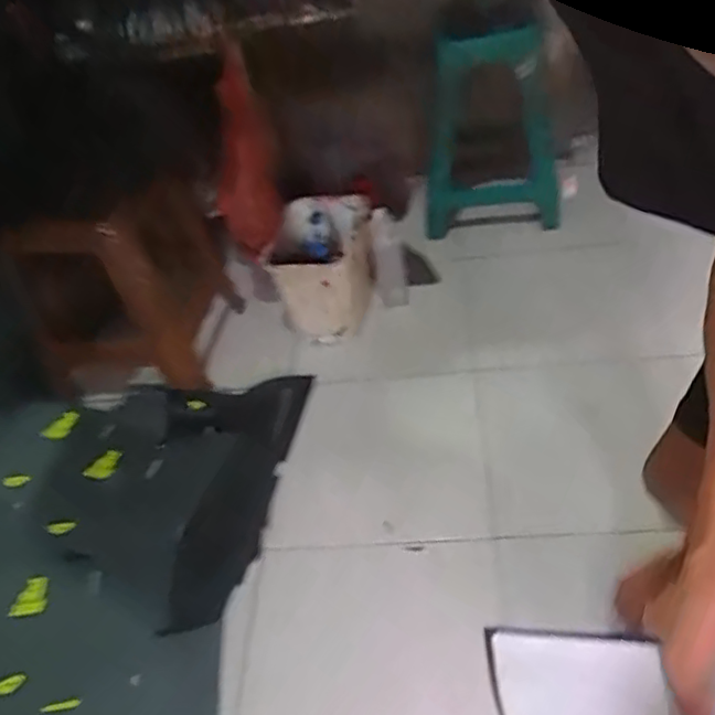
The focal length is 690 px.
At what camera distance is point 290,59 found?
5.326 ft

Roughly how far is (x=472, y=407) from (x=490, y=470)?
0.479 ft

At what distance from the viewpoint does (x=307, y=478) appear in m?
1.239

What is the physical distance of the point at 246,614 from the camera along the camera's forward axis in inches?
41.78

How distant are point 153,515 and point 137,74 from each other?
873 millimetres

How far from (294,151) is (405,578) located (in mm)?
1003

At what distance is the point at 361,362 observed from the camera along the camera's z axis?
1448 mm

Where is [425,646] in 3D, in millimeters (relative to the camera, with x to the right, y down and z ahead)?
(100, 423, 1016)

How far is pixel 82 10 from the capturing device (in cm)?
113.3

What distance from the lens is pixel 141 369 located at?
1400 millimetres

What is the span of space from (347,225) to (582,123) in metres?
0.646

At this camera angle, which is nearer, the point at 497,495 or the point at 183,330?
the point at 497,495

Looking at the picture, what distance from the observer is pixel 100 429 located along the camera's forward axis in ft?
4.512

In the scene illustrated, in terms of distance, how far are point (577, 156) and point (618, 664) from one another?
1319 mm

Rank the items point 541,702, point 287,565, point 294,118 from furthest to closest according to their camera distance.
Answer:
point 294,118 > point 287,565 > point 541,702

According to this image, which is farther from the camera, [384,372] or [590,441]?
[384,372]

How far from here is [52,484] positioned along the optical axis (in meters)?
1.296

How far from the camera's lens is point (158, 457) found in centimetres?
130.8

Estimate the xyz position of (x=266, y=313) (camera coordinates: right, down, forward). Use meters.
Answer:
(-0.228, -0.109, 1.732)

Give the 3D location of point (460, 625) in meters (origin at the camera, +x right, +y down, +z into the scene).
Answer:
(0.153, 0.397, 1.026)

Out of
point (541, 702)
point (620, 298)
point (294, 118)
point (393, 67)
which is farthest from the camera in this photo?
point (393, 67)

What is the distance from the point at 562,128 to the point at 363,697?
1311mm

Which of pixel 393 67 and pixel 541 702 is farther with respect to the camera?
pixel 393 67
